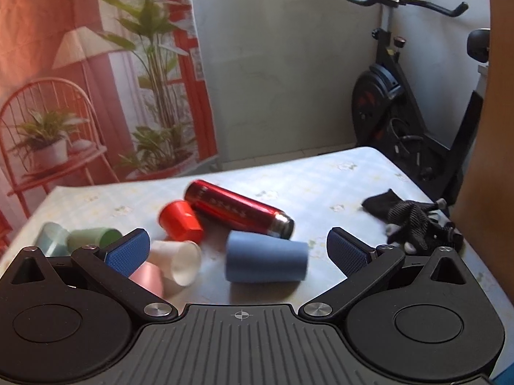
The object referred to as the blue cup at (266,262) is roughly 10.3 cm long.
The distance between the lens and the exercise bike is 87.1 cm.
